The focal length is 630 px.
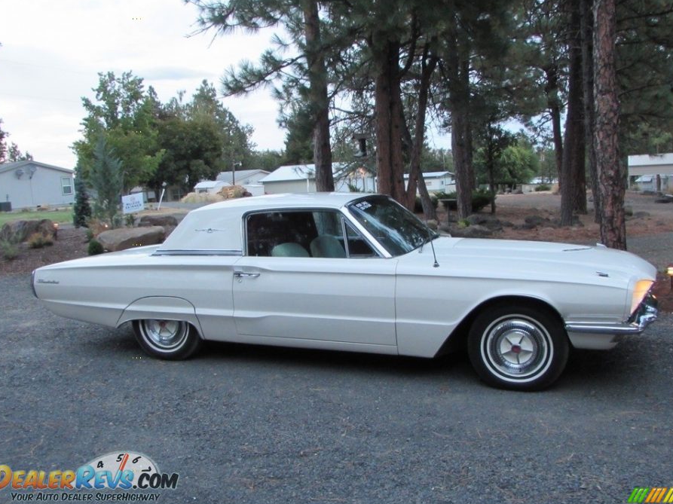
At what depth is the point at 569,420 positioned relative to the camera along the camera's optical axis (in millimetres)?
4019

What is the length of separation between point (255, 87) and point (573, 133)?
1110cm

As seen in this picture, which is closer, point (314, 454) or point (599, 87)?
point (314, 454)

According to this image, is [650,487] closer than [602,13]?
Yes

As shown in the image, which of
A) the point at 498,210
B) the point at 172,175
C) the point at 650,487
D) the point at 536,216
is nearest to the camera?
the point at 650,487

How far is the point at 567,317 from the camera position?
433 centimetres

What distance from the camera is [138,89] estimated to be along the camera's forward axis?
3776cm

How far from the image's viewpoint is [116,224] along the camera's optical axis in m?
15.0

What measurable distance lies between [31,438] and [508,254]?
3605 mm

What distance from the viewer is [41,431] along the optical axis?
4.18 m

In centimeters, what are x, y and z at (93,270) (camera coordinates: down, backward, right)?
(16, -567, -218)

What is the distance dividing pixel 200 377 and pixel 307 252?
52.9 inches

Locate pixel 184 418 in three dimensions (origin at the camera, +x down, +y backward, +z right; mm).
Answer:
(1135, -4310, -1037)

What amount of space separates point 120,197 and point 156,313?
1065cm

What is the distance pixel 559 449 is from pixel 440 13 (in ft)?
24.1

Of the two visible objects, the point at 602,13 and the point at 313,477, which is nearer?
the point at 313,477

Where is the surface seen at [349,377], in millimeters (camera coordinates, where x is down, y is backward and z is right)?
(1000, -5008, 102)

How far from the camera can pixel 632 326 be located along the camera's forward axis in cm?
423

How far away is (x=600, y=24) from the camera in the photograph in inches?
306

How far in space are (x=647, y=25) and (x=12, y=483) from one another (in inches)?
645

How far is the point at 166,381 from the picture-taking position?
5079 millimetres

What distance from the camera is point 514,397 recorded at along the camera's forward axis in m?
4.44

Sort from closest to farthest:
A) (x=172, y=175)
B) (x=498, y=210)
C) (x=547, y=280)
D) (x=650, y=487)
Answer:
(x=650, y=487)
(x=547, y=280)
(x=498, y=210)
(x=172, y=175)
